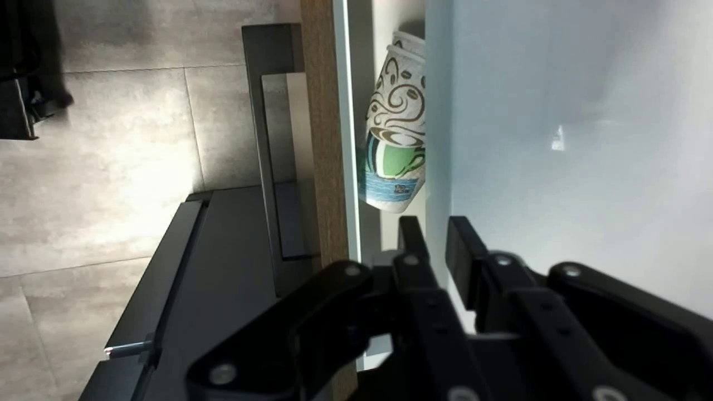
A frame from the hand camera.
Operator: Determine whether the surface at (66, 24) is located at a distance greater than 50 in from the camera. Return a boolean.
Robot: False
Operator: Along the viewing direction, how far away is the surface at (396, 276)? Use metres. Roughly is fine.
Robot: 0.12 m.
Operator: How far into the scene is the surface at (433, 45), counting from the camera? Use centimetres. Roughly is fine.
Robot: 22 cm.
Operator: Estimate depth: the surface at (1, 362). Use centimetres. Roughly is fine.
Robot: 107 cm.
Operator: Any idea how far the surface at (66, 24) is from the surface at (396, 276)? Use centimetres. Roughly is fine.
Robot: 108 cm.
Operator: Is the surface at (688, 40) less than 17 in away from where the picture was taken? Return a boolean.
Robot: True
